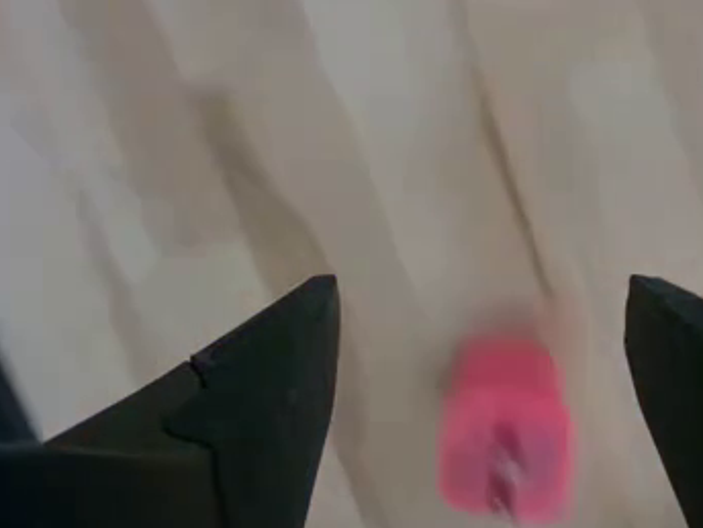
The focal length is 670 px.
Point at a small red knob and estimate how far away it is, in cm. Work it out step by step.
Pixel: (501, 422)
Edge pixels: (503, 516), (511, 326)
Span in pixels = √((511 - 503)² + (516 - 326)²) = 190 px
True span ≈ 5.3 cm
Depth = focal length × true span / span in pixels = 670 × 5.3 / 190 = 18.7 cm
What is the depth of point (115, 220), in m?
0.211
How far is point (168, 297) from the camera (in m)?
0.213
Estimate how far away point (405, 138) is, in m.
0.197
